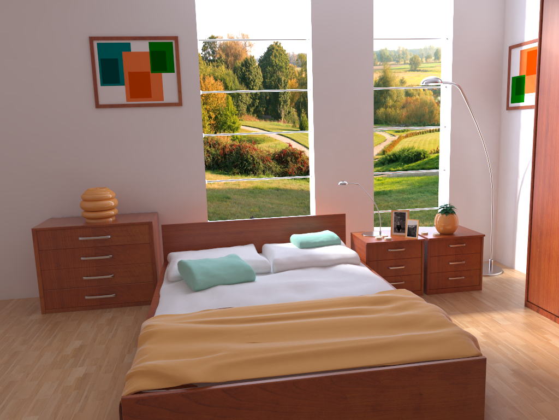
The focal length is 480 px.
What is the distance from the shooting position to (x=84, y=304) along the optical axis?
11.4 feet

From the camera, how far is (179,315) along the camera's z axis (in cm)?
246

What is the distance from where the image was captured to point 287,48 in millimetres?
5842

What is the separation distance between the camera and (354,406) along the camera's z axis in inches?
74.6

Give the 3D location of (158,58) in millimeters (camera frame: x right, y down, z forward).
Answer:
(-921, -1144, 3670)

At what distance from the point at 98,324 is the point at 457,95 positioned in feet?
10.9

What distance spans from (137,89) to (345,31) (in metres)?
1.69

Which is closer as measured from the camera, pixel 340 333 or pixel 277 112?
pixel 340 333

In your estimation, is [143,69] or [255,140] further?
[255,140]

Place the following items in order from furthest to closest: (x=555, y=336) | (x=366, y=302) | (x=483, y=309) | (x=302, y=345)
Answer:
(x=483, y=309)
(x=555, y=336)
(x=366, y=302)
(x=302, y=345)

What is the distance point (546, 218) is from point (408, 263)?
94 centimetres

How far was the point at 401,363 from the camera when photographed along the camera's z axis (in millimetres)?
1930

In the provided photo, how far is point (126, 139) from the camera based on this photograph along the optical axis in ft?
12.2

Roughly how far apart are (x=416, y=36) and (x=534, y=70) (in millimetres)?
2294

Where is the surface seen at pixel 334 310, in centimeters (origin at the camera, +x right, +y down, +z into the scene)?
(27, 50, 238)

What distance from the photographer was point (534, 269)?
3168 millimetres

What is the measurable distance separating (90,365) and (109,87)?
205 cm

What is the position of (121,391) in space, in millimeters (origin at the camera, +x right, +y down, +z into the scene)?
(-770, 885, 2360)

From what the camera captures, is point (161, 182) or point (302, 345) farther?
point (161, 182)

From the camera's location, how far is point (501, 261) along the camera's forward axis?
4294mm

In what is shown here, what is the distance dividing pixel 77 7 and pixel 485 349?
11.7 ft

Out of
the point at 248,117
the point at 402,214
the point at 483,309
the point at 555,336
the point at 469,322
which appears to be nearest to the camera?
the point at 555,336

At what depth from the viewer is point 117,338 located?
2986 millimetres
